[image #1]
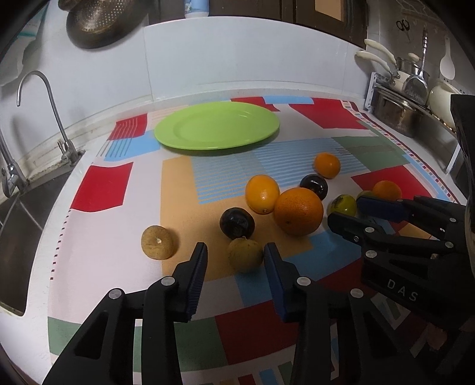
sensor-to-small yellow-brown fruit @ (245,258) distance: 12 centimetres.
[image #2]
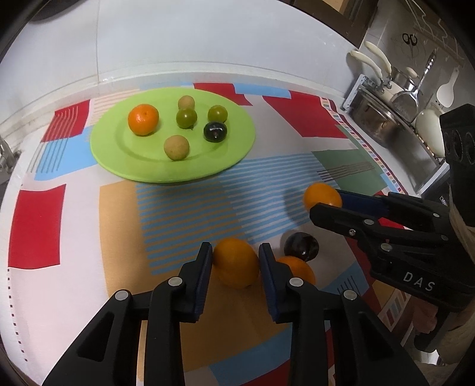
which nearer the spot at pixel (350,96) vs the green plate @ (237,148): The green plate @ (237,148).
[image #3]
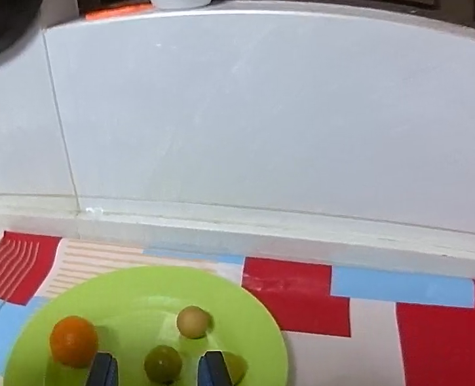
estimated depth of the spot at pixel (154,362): 27 centimetres.
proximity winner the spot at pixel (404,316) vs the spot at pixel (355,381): The spot at pixel (355,381).
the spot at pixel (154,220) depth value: 41 centimetres.
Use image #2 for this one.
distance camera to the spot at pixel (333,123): 39 centimetres.
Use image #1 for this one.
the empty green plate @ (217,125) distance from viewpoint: 31 centimetres.
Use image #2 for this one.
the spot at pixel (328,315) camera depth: 6 centimetres.
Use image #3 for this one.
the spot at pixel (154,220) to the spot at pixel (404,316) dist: 26 centimetres.
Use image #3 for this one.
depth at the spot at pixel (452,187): 35 centimetres.
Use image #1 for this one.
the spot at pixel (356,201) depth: 15 centimetres.
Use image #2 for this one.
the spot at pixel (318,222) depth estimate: 13 centimetres.
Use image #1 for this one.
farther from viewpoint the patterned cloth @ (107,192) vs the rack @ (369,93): The rack.
